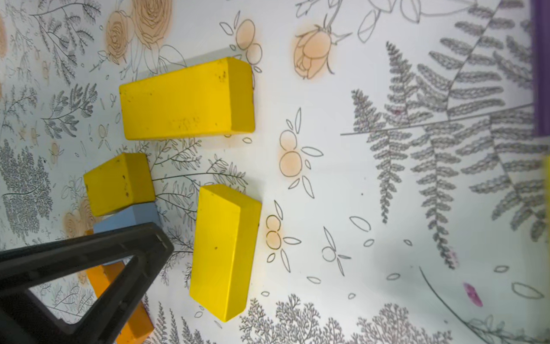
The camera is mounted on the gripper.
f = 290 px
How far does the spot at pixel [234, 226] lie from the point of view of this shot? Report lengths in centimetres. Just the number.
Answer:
13.9
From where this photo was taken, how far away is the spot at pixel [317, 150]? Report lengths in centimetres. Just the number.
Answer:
12.6
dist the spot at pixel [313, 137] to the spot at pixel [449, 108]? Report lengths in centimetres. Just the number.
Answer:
5.4
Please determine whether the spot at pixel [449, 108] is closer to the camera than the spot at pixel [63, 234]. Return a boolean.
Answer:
True
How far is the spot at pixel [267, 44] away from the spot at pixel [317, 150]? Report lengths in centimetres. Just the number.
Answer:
5.1
